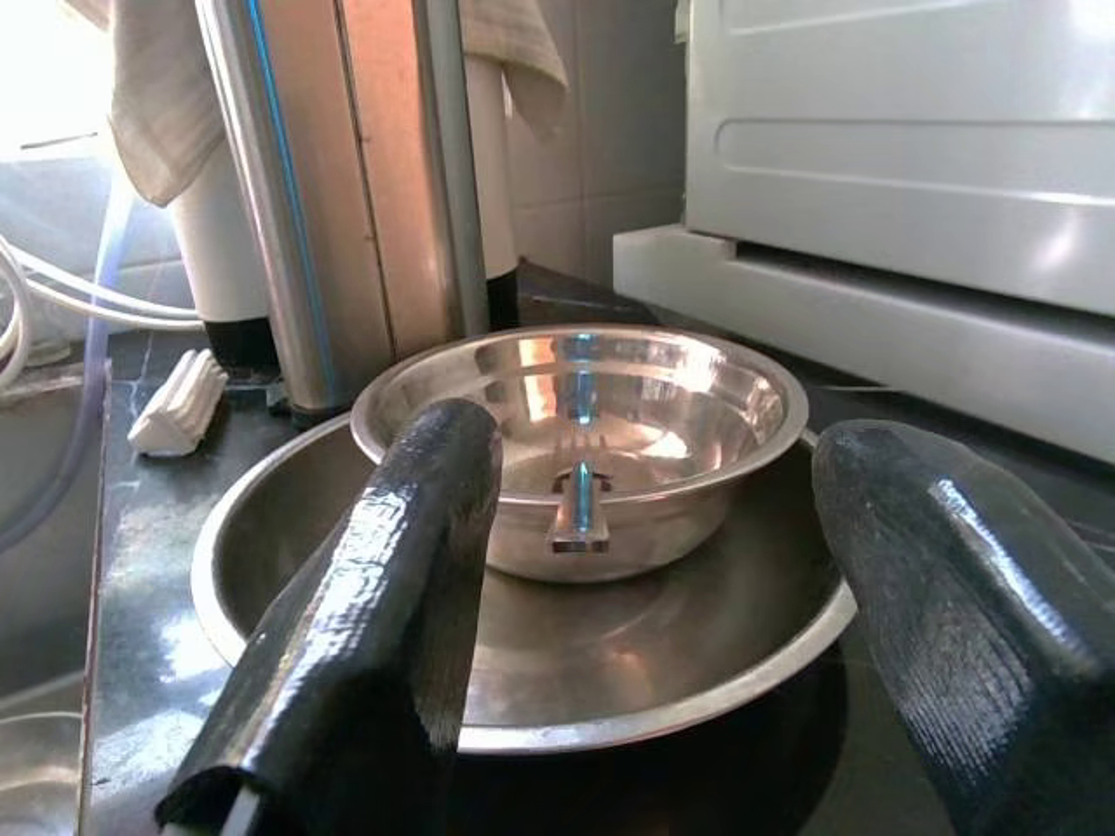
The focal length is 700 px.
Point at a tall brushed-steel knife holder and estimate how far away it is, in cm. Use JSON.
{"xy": [342, 94], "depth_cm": 30.3}
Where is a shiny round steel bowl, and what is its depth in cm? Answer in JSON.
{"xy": [633, 427], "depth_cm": 26.7}
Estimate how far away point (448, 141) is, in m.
0.33
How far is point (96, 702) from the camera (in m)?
0.19
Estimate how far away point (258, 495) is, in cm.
22.9
